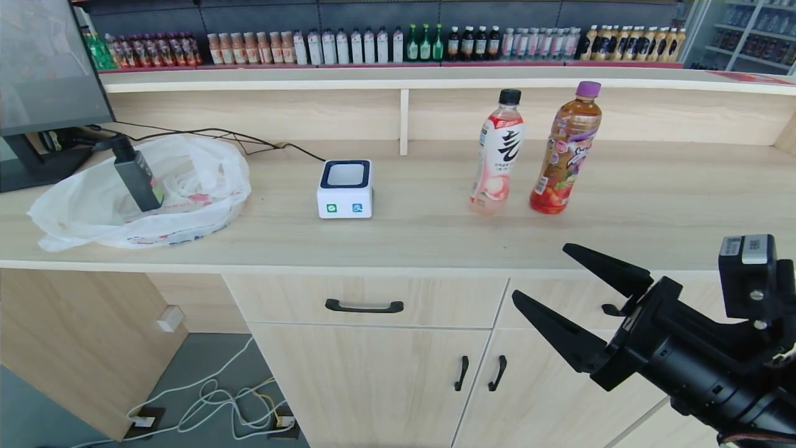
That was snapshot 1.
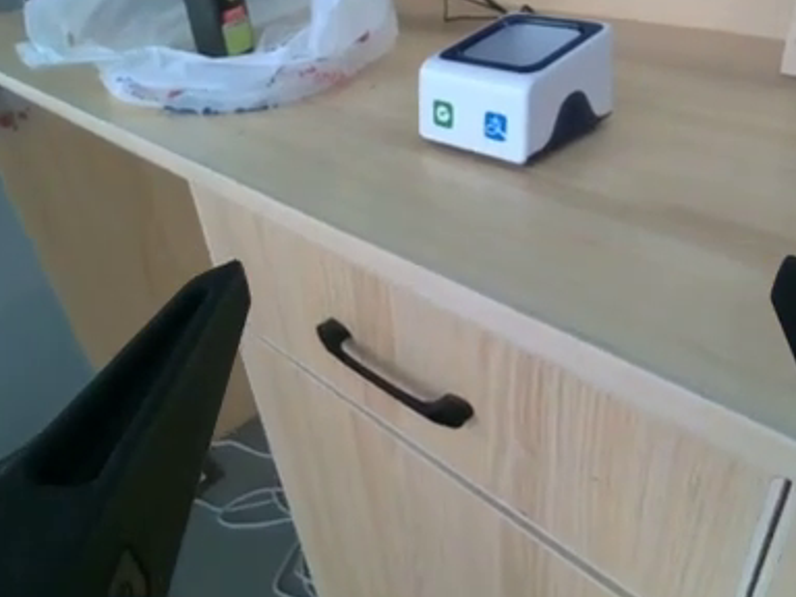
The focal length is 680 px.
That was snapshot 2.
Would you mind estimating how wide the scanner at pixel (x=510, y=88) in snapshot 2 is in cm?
13.6
